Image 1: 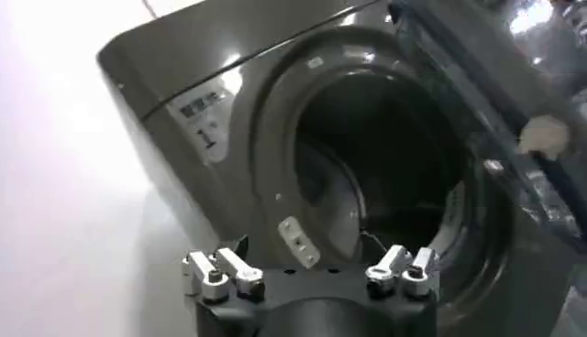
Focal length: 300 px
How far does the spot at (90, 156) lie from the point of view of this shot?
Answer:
1041 mm
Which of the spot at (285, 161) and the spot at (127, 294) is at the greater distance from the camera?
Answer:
The spot at (127, 294)
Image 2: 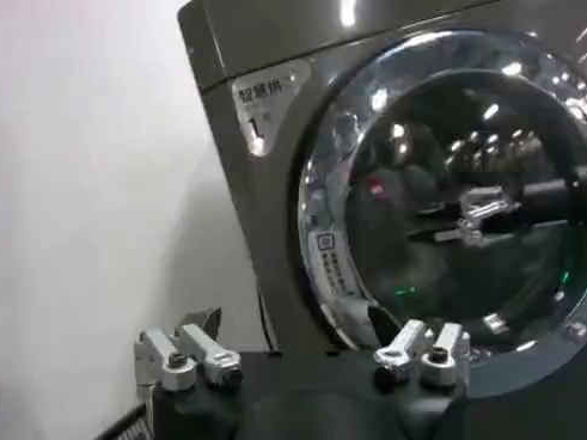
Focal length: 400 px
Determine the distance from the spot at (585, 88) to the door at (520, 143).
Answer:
109 mm
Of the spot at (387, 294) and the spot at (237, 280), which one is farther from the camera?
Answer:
The spot at (237, 280)
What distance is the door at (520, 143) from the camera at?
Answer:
597 mm
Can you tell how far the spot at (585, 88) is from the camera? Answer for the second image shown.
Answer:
576 mm
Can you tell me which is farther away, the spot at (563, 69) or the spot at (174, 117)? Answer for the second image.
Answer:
The spot at (174, 117)
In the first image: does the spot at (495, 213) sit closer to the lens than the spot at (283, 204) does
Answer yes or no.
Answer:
No
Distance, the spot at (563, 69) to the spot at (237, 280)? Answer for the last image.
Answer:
977 mm
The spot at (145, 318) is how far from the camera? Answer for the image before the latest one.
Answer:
954 mm
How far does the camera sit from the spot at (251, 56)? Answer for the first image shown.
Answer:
521 mm
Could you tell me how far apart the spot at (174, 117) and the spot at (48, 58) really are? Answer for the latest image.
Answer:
445 mm
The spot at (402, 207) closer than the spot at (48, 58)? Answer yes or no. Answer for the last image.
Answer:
Yes
